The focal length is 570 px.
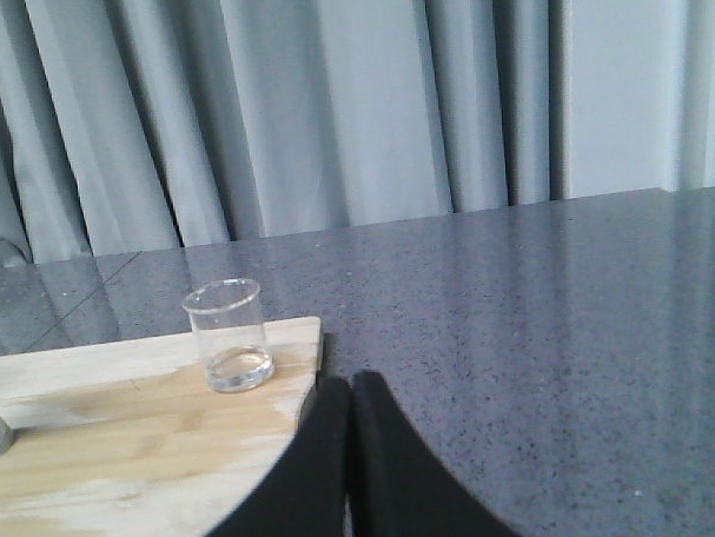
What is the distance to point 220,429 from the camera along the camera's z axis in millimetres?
332

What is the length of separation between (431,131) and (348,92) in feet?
0.372

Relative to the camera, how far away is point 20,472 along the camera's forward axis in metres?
0.320

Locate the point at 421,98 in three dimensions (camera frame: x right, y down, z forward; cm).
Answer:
(7.7, -20.5, 69.3)

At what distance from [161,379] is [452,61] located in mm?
498

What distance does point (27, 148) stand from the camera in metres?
0.731

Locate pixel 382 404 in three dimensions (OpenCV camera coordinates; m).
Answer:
(0.004, 0.023, 0.100)

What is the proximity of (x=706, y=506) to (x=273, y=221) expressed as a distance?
58.9 cm

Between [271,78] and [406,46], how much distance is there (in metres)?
0.165

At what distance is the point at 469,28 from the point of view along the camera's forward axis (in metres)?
0.665

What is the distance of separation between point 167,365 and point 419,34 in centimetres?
47.3

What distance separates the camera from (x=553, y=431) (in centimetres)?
31.8

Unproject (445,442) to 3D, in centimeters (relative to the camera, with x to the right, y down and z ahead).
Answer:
(4.9, 9.6, 32.1)

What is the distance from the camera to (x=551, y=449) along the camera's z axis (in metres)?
0.304

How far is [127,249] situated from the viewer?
775 mm

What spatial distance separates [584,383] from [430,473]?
308 mm

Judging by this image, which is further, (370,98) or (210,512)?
(370,98)

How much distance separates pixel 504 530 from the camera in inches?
2.65

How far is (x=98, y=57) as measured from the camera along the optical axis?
68.9cm

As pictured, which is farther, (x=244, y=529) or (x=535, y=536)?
(x=535, y=536)

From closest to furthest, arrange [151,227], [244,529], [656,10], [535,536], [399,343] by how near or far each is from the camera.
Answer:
[244,529]
[535,536]
[399,343]
[656,10]
[151,227]

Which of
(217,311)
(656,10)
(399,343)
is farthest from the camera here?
(656,10)

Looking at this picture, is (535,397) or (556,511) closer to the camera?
(556,511)
